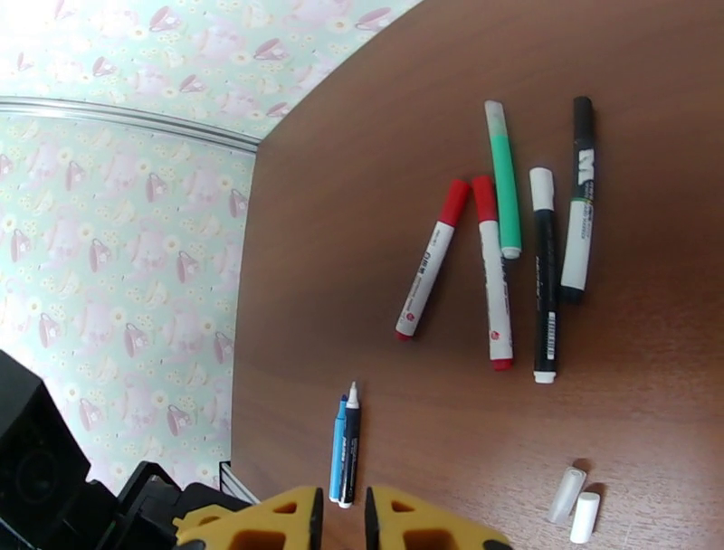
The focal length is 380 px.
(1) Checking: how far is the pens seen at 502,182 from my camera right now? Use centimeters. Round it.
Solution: About 25 cm.
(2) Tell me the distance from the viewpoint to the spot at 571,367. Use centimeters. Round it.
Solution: About 21 cm.
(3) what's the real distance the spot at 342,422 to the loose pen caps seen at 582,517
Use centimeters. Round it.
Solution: About 26 cm.
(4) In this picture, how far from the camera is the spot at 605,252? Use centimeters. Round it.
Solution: About 20 cm.
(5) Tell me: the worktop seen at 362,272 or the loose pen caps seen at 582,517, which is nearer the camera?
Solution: The loose pen caps.
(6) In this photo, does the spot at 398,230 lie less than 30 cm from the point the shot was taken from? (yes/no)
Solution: No.
